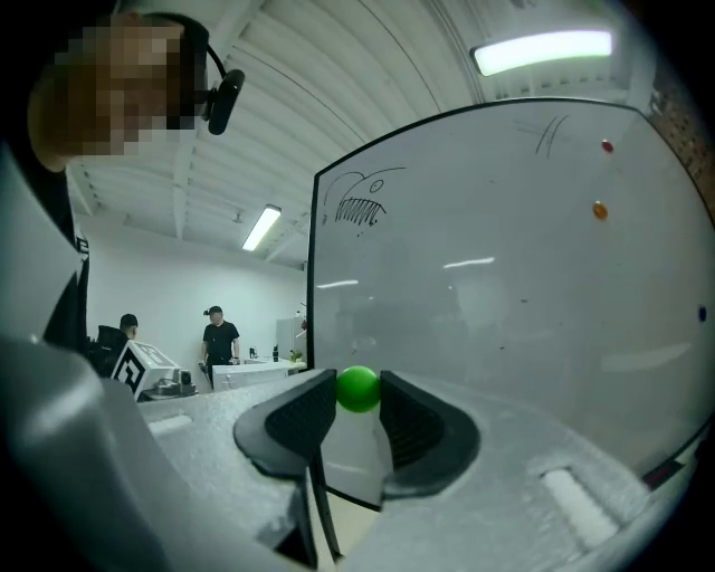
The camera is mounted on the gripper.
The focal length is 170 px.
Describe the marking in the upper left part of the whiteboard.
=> black hand-drawn doodle
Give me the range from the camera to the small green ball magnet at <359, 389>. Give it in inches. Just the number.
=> 3.9
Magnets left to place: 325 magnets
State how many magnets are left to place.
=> There are 325 magnets left to place.
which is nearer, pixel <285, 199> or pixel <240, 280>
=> pixel <285, 199>
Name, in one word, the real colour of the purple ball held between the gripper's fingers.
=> Green
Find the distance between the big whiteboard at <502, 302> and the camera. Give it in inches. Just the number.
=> 7.6
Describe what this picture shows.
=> A gripper holds a small green ball in front of a large whiteboard, with people in the background of a white room.
